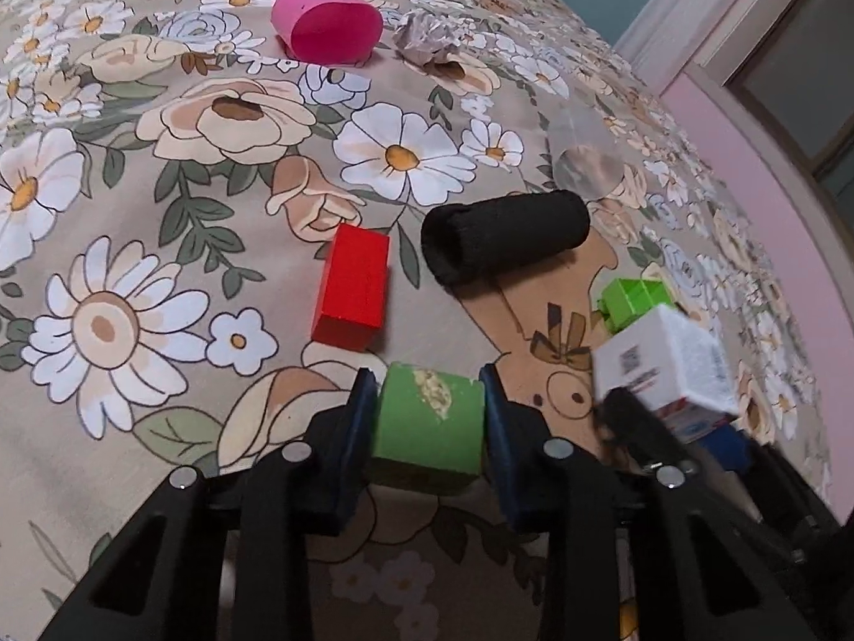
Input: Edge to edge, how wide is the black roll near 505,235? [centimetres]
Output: 3.2
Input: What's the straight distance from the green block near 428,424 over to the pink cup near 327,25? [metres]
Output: 0.231
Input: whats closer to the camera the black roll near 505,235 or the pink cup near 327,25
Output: black roll
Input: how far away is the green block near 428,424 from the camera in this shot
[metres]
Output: 0.090
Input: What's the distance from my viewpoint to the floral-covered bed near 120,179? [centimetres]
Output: 11.7
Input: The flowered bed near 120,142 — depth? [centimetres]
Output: 12.5
